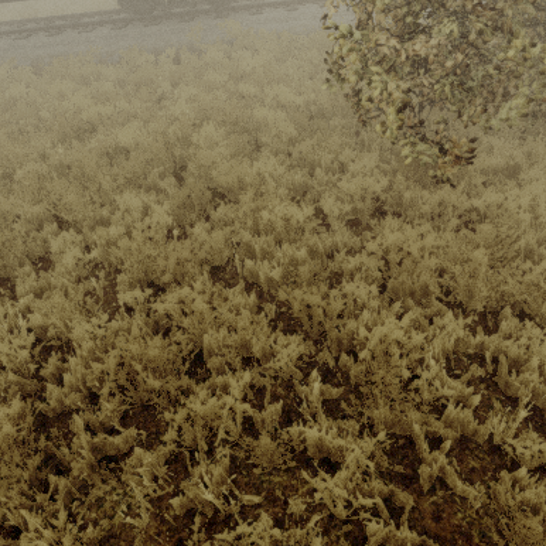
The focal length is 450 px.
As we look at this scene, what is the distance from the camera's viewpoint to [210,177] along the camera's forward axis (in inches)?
264

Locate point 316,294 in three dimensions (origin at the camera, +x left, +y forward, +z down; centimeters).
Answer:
(-40, 437, 18)

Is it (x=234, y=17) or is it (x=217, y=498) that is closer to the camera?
(x=217, y=498)

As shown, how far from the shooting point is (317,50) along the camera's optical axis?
10.3m

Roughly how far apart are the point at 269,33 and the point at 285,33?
138 centimetres

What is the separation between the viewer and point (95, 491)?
3.61 meters

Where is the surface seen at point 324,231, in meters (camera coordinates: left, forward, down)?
(-0.64, 5.65, -0.55)

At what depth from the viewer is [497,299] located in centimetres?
454

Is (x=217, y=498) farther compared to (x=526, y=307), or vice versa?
(x=526, y=307)

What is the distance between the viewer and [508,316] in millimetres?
4398

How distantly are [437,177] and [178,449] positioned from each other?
4.56 metres

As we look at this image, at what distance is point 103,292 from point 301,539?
335 cm

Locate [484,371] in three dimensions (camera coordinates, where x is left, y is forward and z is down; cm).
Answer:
(-185, 419, 83)

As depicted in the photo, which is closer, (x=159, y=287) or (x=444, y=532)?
(x=444, y=532)

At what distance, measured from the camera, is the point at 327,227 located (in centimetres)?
588

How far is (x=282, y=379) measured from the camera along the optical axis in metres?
4.28

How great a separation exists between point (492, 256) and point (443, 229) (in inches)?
26.2

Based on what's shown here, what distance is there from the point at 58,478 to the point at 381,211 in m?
4.59

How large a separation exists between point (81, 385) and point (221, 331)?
1326mm

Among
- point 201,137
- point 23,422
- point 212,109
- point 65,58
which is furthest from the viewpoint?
point 65,58

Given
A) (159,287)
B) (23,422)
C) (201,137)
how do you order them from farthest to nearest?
(201,137) → (159,287) → (23,422)

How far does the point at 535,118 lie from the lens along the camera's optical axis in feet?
22.7

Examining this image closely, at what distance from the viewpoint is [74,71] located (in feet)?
34.2
